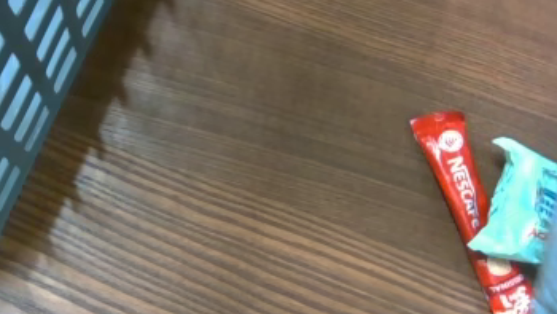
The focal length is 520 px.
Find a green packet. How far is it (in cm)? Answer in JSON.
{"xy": [510, 239], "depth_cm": 30.7}
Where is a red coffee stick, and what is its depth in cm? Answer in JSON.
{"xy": [438, 128], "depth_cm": 33.2}
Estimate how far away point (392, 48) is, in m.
0.349
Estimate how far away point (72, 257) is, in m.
0.317
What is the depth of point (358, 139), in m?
0.338
